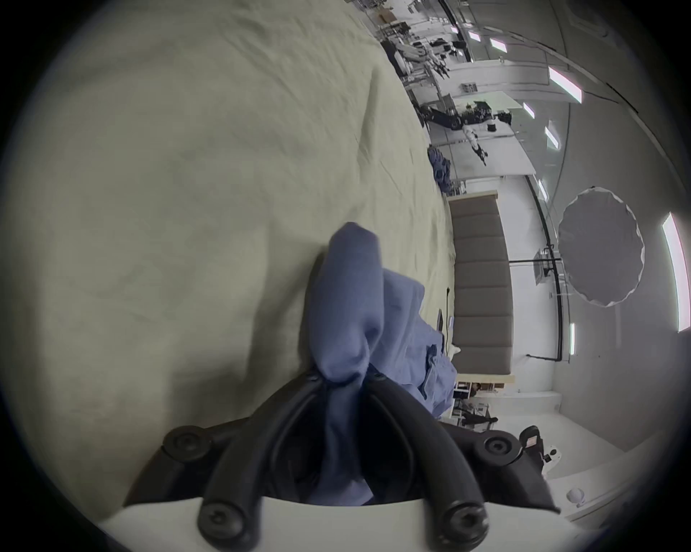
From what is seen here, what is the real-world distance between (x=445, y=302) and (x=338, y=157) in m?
0.688

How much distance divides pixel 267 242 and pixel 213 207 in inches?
1.19

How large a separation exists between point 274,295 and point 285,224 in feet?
0.120

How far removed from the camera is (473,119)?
165.4 centimetres

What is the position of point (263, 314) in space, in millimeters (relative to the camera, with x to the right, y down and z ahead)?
(-37, 17, 88)

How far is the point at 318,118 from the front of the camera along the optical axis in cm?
12.3

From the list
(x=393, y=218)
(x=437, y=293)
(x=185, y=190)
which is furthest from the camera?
(x=437, y=293)

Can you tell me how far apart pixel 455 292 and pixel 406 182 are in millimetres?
944

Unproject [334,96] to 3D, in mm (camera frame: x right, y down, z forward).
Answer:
(-10, -170, 143)

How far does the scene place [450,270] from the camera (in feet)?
3.003

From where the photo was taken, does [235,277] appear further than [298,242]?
No

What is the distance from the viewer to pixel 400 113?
0.382 metres

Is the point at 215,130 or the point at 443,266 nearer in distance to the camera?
the point at 215,130

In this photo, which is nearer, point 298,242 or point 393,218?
point 298,242

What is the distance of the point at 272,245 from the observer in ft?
0.304

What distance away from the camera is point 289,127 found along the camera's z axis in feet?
0.329

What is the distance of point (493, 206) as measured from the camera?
1060mm

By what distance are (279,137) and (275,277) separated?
79mm

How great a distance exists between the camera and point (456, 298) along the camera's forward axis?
1046mm

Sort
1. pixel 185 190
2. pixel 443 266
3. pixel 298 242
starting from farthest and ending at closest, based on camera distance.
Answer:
pixel 443 266 → pixel 298 242 → pixel 185 190

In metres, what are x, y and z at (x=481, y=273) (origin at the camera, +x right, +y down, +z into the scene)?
(0.778, -0.018, 1.005)

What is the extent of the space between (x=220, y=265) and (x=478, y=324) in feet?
3.891

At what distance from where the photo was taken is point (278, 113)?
0.301 ft
